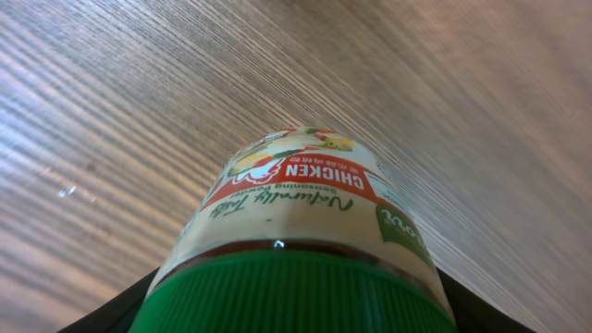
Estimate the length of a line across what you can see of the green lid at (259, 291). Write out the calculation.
Physical span ≈ 5.1 cm
Endpoints: (154, 291), (419, 291)
Apparent span = 419 − 154 = 265 px
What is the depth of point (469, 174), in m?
0.199
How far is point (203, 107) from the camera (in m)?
0.161
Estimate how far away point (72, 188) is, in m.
0.157
